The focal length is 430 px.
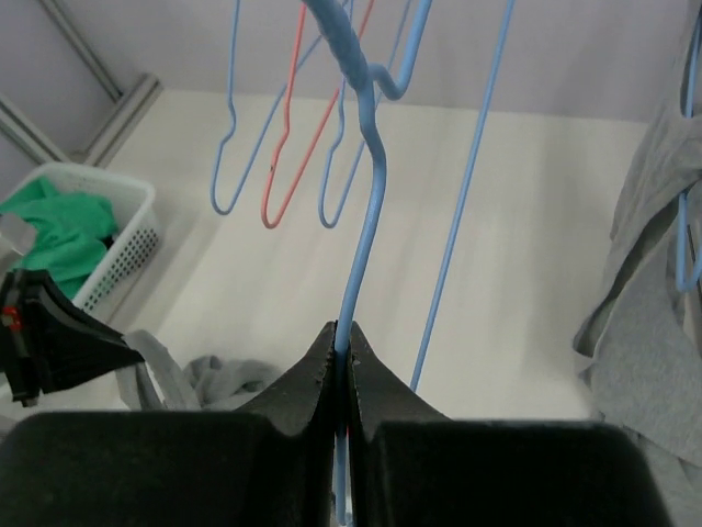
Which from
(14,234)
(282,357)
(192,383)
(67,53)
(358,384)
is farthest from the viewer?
(67,53)

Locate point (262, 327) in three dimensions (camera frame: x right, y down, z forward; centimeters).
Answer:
(-12.5, 8.6, 61.0)

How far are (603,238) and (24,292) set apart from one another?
67.1 centimetres

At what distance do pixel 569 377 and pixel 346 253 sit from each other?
341 mm

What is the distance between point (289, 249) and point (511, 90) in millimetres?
458

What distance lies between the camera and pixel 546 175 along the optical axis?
2.202ft

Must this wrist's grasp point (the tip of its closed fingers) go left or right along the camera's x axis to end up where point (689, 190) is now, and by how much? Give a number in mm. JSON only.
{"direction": "right", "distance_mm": 202}

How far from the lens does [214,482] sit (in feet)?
0.100

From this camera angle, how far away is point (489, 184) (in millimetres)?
679

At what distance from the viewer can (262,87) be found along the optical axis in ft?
2.870

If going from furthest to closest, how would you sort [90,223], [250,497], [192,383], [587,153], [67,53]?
[67,53]
[587,153]
[90,223]
[192,383]
[250,497]

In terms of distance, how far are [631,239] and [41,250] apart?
2.286 ft

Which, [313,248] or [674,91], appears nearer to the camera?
[674,91]

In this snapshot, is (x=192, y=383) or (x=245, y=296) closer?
(x=192, y=383)

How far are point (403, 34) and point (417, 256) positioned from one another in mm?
364

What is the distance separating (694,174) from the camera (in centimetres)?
23.0

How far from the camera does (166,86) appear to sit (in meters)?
0.953

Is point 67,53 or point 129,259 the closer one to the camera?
point 129,259

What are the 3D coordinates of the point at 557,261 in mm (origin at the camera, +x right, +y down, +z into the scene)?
(286, -8, 591)

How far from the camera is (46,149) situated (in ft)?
2.423

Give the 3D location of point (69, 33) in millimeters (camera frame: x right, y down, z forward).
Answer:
(-577, -479, 871)

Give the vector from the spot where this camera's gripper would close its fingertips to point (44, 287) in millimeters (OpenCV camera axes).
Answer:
(-259, -3, 216)

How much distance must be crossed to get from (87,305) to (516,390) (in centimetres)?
57.3

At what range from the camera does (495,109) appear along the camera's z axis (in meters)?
0.758

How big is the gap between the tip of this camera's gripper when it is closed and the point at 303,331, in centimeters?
45.7

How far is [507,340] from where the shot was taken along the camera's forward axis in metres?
0.545

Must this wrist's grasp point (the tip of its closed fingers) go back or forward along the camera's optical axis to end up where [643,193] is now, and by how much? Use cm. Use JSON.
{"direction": "forward", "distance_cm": 16.2}
